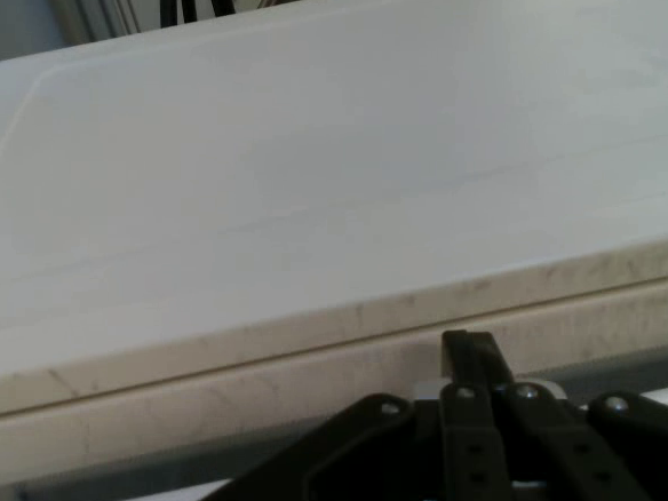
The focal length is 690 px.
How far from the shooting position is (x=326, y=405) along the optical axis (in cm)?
22.3

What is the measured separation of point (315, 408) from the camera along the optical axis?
0.732ft

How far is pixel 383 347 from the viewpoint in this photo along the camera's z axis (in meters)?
0.21

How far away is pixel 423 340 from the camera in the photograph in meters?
0.21
